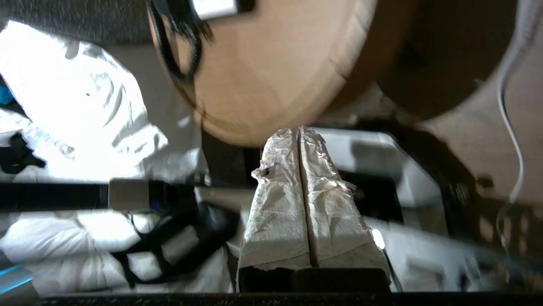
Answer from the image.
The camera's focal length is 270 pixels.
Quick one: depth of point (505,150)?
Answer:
About 68.5 cm.
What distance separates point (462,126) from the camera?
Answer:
About 72.6 cm.
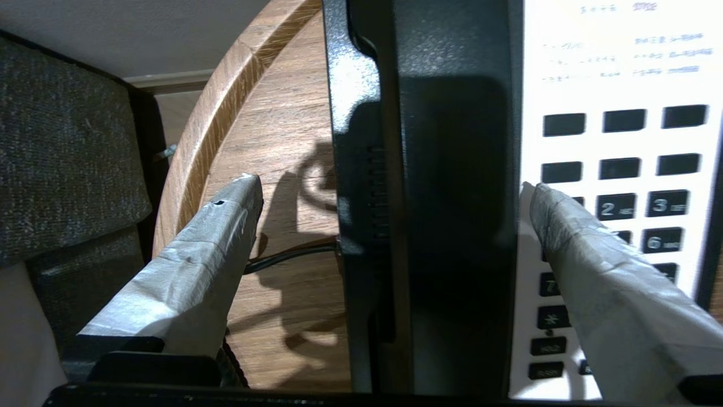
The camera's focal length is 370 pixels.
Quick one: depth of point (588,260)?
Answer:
About 9.9 cm.
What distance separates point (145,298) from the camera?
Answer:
About 8.2 cm.
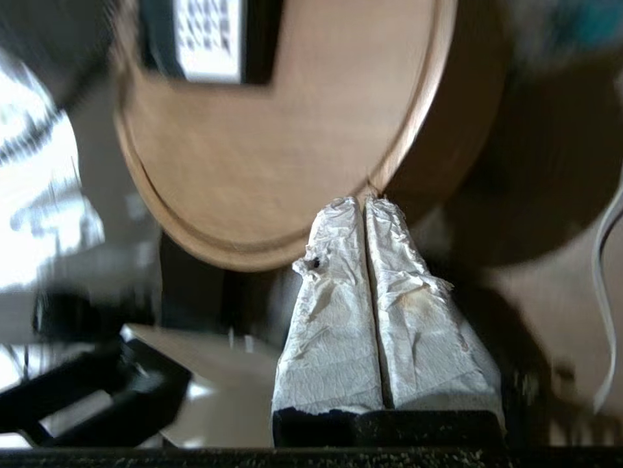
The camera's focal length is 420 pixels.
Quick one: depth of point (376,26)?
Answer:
About 27.2 cm.
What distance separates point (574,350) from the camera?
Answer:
About 75.2 cm.
